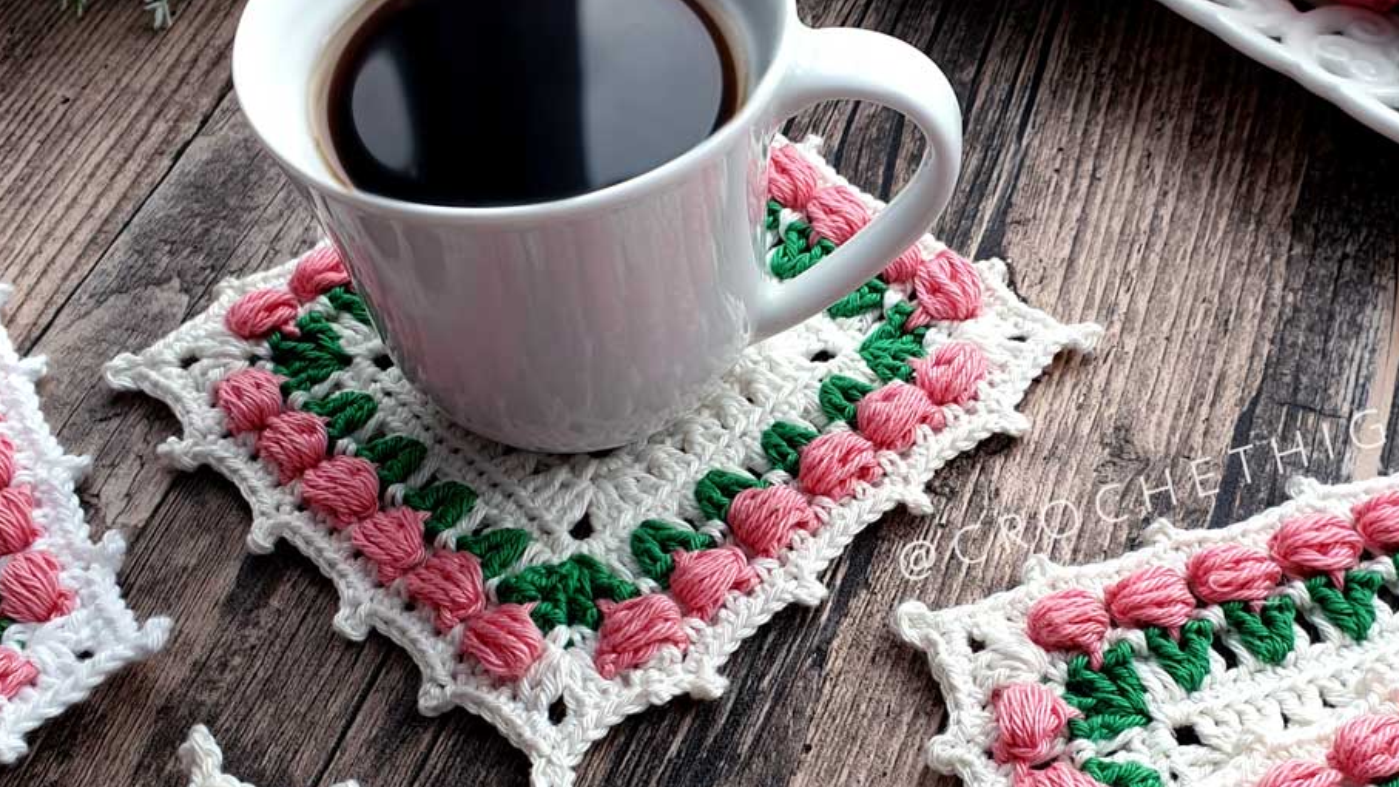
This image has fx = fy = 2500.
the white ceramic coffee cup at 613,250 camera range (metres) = 0.37
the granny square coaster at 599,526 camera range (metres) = 0.42
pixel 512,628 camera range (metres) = 0.40
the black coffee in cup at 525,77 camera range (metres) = 0.39
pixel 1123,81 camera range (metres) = 0.48
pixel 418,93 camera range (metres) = 0.38
